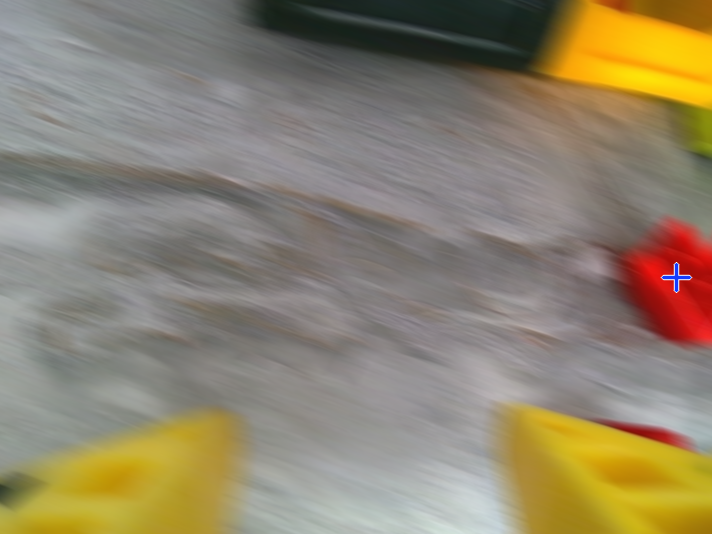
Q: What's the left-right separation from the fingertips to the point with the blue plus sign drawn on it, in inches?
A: right 5.4
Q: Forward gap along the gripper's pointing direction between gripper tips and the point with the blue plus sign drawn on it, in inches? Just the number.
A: 4.1
